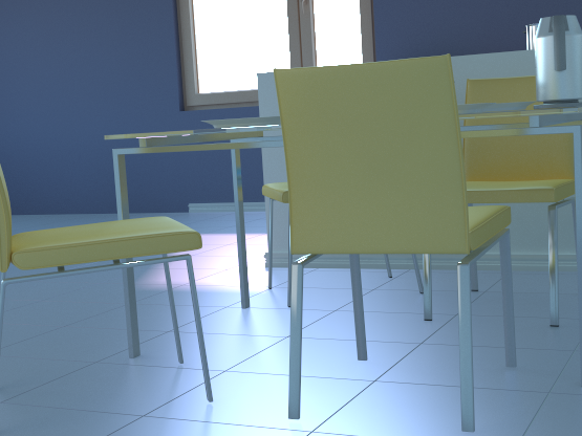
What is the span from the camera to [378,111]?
5.63ft

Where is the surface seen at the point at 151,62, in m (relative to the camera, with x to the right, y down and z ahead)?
(-0.98, -1.10, 6.57)

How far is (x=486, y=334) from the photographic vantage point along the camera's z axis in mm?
2476

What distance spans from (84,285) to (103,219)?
2804 millimetres

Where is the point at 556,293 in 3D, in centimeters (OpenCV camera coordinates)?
(72, 21, 251)

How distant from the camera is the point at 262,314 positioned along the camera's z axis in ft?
9.56

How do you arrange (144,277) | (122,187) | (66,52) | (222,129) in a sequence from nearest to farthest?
(222,129)
(122,187)
(144,277)
(66,52)

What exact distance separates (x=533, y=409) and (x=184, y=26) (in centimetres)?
508

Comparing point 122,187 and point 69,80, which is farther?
point 69,80

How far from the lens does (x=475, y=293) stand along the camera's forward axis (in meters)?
3.04

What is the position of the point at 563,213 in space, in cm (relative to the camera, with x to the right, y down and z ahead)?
(98, -2, 333)

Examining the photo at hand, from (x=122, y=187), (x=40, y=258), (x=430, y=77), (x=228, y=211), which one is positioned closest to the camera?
(x=430, y=77)

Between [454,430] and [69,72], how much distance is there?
568 cm

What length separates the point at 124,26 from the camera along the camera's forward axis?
6.63 metres

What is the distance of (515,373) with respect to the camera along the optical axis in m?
2.10

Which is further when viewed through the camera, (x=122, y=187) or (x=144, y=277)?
(x=144, y=277)

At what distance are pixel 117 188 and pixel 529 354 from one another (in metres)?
1.12

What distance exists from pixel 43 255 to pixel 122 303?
1387 millimetres

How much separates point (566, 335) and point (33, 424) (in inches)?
52.9

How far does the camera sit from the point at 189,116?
6.49 meters

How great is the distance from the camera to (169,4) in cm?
645

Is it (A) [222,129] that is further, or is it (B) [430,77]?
(A) [222,129]

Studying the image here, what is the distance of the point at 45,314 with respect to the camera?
3.13m
